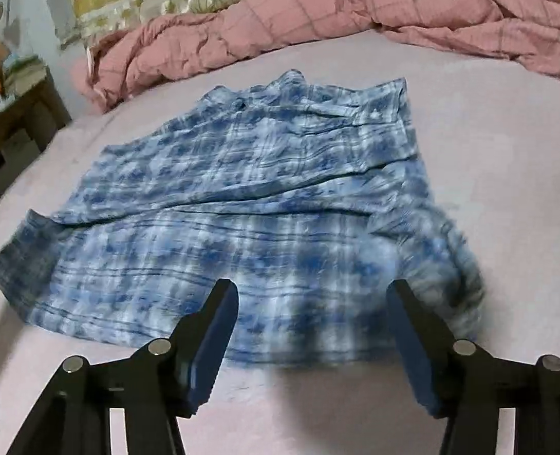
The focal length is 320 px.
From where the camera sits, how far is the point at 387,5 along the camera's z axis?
562 mm

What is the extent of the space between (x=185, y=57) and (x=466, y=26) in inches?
27.36

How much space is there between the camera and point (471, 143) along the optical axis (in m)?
0.29

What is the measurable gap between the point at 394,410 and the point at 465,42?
60.1cm

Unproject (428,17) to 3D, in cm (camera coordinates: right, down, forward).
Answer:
(30.5, -44.0, 50.2)

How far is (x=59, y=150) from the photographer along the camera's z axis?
2.348 ft

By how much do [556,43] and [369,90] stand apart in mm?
408

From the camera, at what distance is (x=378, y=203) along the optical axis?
24.3cm

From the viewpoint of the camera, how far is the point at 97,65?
0.73 meters

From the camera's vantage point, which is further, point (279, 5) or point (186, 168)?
point (279, 5)

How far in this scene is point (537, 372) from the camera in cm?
5.6

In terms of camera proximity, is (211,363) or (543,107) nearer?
(211,363)

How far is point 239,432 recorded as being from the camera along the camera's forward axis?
0.549 feet

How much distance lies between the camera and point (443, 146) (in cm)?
29.8

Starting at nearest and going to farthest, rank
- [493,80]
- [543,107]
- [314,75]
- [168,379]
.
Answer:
[168,379]
[543,107]
[493,80]
[314,75]

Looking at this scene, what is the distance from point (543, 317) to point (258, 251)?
22.3 cm

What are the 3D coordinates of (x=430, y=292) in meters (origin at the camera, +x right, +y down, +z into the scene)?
(0.080, 0.036, 0.153)

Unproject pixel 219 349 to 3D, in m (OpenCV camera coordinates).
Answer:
(-0.019, 0.038, 0.093)

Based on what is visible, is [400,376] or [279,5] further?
[279,5]

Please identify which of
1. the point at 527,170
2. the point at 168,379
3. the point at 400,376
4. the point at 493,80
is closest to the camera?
the point at 168,379

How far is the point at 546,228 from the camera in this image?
0.623 feet

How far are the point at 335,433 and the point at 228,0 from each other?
1.12 m

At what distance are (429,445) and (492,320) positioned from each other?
90 mm
